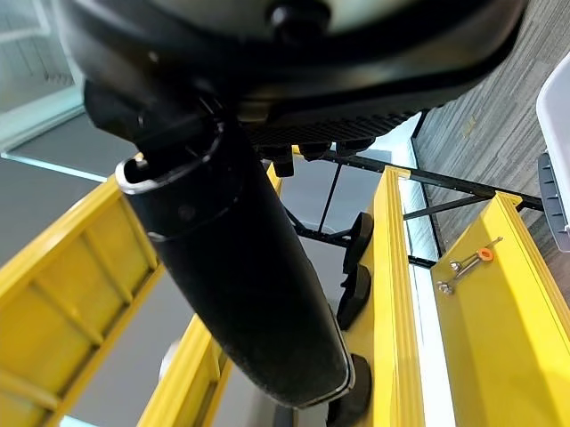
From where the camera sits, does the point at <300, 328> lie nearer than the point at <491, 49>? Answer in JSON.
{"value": false}
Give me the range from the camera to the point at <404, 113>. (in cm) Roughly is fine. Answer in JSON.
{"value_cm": 6}
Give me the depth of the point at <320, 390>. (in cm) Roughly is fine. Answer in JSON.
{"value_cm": 10}
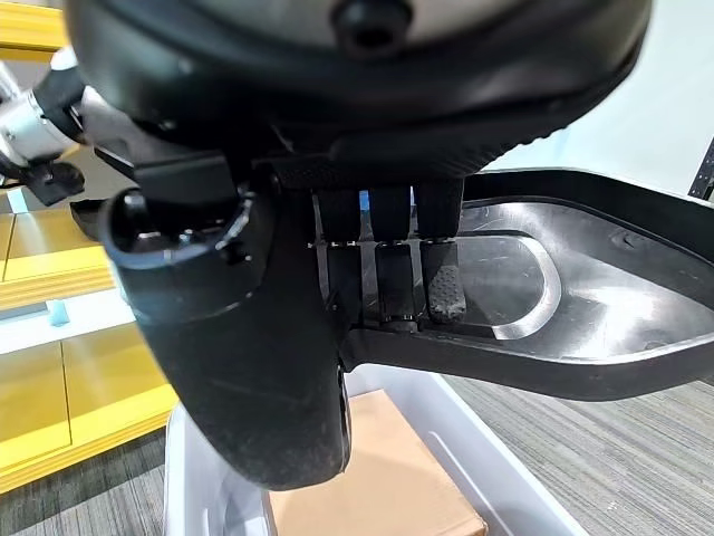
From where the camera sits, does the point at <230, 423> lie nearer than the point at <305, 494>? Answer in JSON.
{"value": true}
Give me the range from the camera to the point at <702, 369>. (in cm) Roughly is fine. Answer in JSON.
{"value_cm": 11}
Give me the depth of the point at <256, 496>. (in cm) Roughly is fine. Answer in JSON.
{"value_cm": 54}
